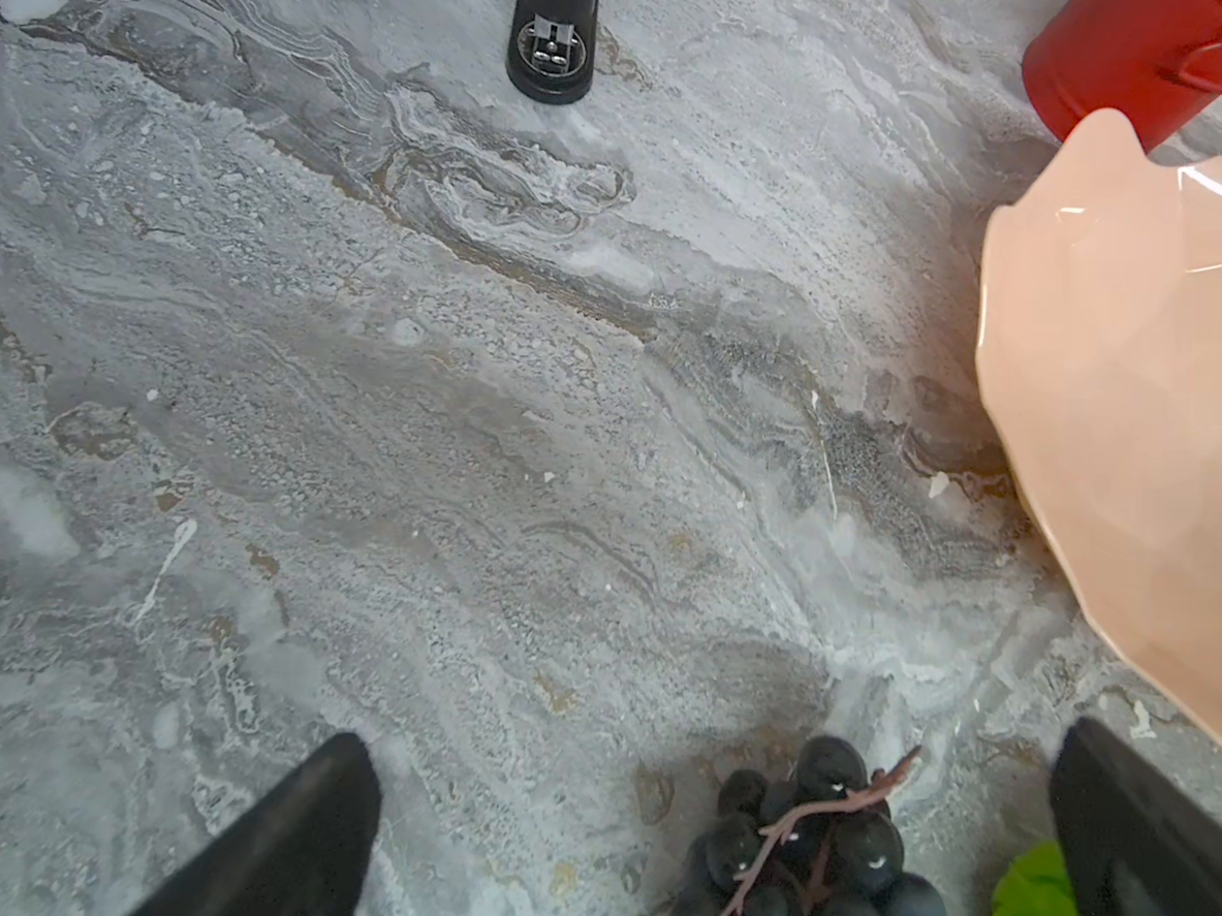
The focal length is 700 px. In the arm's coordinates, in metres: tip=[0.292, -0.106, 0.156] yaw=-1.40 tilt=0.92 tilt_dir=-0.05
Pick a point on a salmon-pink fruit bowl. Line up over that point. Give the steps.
Salmon-pink fruit bowl: pixel (1203, 386)
Going straight down, the gripper lands at: (576, 732)
Offset right in the picture ≈ 0.289 m
Offset up in the picture ≈ 0.137 m
Picture right, in the arm's axes = (cos(yaw), sin(yaw)) = (cos(-1.40), sin(-1.40)) = (0.170, -0.985)
Picture up, in the arm's axes = (-sin(yaw), cos(yaw)) = (0.985, 0.170)
Move = offset right × picture right + offset up × picture up = 0.289 × (0.170, -0.985) + 0.137 × (0.985, 0.170) = (0.184, -0.261) m
Target = tip + move = (0.292, -0.106) + (0.184, -0.261) = (0.476, -0.367) m
Length of the move = √(0.184² + (-0.261)²) = 0.319 m
Lined up to begin with (within 0.02 m)? 0.319 ≥ 0.02, so no
